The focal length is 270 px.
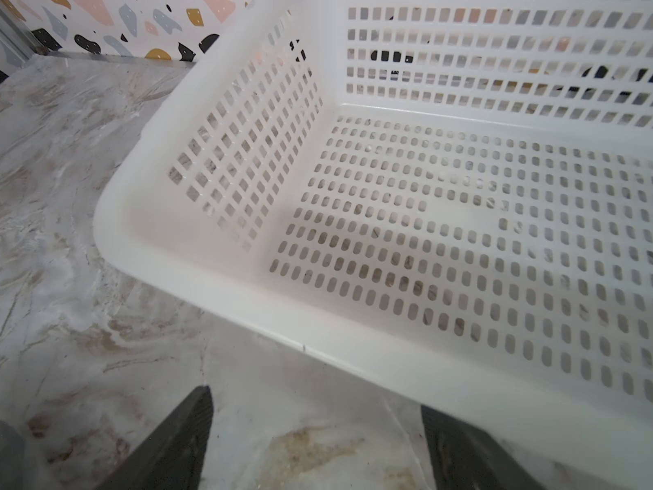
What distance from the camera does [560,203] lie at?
20.3cm

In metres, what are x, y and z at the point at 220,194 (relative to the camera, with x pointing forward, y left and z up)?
(0.172, 0.067, 0.030)

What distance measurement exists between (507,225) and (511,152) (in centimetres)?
6.5

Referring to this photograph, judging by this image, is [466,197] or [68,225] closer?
[466,197]

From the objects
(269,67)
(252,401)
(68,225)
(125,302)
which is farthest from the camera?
(68,225)

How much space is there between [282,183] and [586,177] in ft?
0.754

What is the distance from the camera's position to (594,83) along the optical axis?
199mm

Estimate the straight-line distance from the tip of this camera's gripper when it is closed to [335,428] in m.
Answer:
0.087

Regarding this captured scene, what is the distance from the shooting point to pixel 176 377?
187 millimetres

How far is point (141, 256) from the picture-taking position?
0.112 m

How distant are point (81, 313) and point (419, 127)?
32.2 centimetres

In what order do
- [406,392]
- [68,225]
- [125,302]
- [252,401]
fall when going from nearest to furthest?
[406,392]
[252,401]
[125,302]
[68,225]

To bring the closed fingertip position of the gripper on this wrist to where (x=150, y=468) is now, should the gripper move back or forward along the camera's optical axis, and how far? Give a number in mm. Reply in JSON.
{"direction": "back", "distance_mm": 34}

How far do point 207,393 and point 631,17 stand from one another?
0.299 m

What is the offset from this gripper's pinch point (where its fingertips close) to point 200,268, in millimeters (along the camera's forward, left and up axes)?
(12, 46, 41)

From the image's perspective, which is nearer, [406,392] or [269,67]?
[406,392]

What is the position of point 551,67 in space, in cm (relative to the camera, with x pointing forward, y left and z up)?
(20.0, -16.1, 11.9)

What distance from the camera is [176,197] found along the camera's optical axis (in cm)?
14.4

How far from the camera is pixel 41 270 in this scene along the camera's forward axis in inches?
9.49

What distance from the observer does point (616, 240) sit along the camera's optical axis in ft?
0.615

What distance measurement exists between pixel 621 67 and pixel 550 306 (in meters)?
0.158

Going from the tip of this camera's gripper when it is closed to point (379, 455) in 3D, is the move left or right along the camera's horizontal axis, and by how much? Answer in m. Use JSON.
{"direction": "right", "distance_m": 0.033}

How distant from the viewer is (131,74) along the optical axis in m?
0.376

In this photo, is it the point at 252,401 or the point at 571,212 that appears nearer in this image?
the point at 252,401

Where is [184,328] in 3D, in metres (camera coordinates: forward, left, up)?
(0.202, 0.106, -0.058)

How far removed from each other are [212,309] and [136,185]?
74 millimetres

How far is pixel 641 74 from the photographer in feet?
0.630
